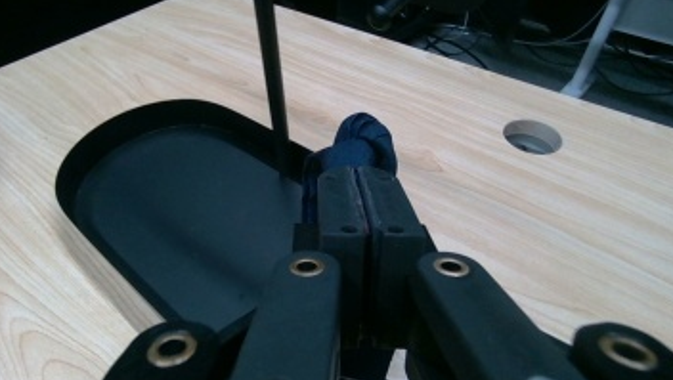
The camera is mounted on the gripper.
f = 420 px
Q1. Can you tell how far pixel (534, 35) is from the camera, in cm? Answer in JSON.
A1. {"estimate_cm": 183.7}

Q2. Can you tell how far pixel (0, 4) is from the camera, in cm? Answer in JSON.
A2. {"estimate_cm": 72.7}

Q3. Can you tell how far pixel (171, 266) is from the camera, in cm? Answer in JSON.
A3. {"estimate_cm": 28.2}

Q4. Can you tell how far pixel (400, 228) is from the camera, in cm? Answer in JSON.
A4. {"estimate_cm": 8.3}

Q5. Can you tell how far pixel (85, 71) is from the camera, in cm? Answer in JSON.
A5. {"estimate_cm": 47.2}

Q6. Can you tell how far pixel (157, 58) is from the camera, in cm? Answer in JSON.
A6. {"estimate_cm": 49.0}

